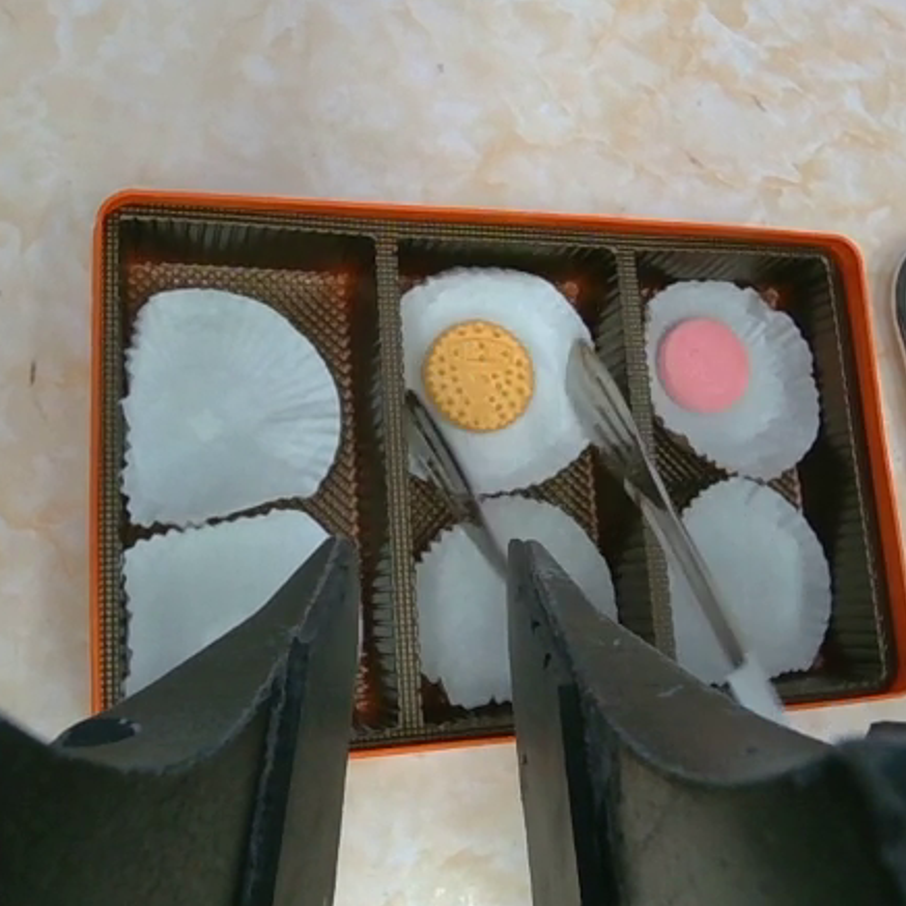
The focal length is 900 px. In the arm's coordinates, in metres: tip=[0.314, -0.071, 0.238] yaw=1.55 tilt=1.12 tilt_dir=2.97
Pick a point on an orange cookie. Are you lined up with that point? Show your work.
Orange cookie: at (473, 363)
Spot straight below the gripper: (272, 614)
Offset right in the picture ≈ 0.079 m
Offset up in the picture ≈ 0.106 m
Picture right, in the arm's axes = (cos(yaw), sin(yaw)) = (cos(1.55), sin(1.55)) = (0.021, 1.000)
Picture up, in the arm's axes = (-sin(yaw), cos(yaw)) = (-1.000, 0.021)
Move = offset right × picture right + offset up × picture up = 0.079 × (0.021, 1.000) + 0.106 × (-1.000, 0.021) = (-0.104, 0.081) m
New position = tip + move = (0.314, -0.071) + (-0.104, 0.081) = (0.210, 0.010) m
Distance to move = √((-0.104)² + 0.081²) = 0.132 m
Lined up (within 0.02 m)? 0.132 ≥ 0.02, so no
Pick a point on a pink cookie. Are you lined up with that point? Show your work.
Pink cookie: at (699, 353)
Spot straight below the gripper: (272, 614)
Offset right in the picture ≈ 0.191 m
Offset up in the picture ≈ 0.121 m
Picture right, in the arm's axes = (cos(yaw), sin(yaw)) = (cos(1.55), sin(1.55)) = (0.021, 1.000)
Picture up, in the arm's axes = (-sin(yaw), cos(yaw)) = (-1.000, 0.021)
Move = offset right × picture right + offset up × picture up = 0.191 × (0.021, 1.000) + 0.121 × (-1.000, 0.021) = (-0.117, 0.194) m
New position = tip + move = (0.314, -0.071) + (-0.117, 0.194) = (0.197, 0.123) m
Distance to move = √((-0.117)² + 0.194²) = 0.227 m
Lined up (within 0.02 m)? 0.227 ≥ 0.02, so no
